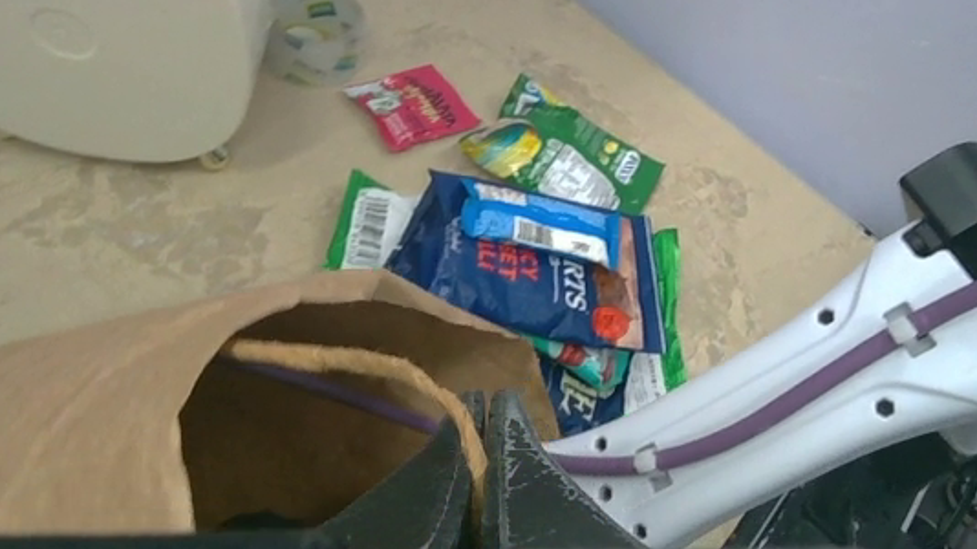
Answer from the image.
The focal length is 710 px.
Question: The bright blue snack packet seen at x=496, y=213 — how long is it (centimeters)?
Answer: 12.6 cm

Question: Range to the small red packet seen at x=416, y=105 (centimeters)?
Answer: 67.2 cm

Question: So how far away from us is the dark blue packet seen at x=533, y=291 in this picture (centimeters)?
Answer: 51.2 cm

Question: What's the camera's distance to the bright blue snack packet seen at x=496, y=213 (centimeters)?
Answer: 52.7 cm

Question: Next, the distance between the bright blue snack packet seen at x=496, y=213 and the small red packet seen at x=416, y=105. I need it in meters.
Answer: 0.204 m

